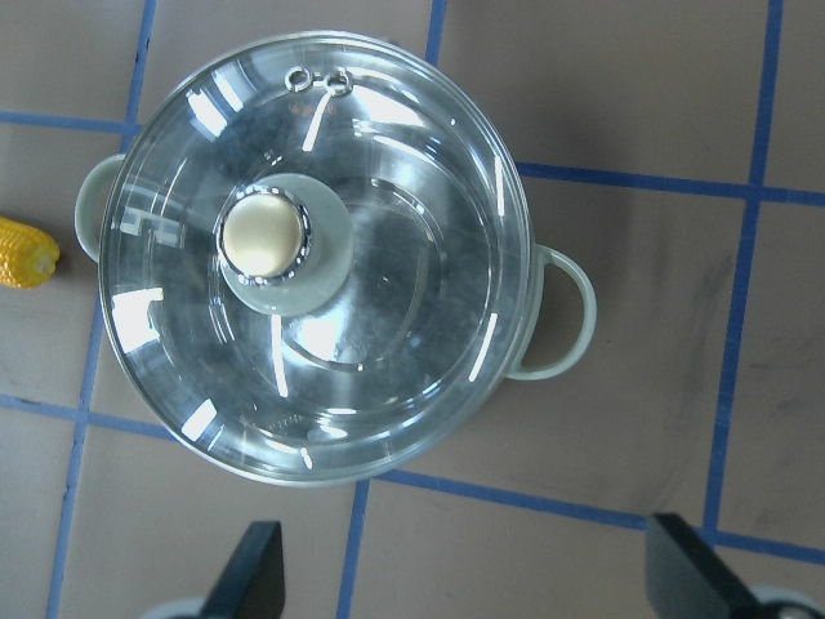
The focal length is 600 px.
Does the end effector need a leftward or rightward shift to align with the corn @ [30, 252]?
left
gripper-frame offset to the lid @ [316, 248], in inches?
left by 2.2 inches; up by 3.0 inches; forward by 4.5 inches
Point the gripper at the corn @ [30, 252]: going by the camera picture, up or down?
up
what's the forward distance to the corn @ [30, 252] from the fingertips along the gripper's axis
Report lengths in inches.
approximately 12.2 inches
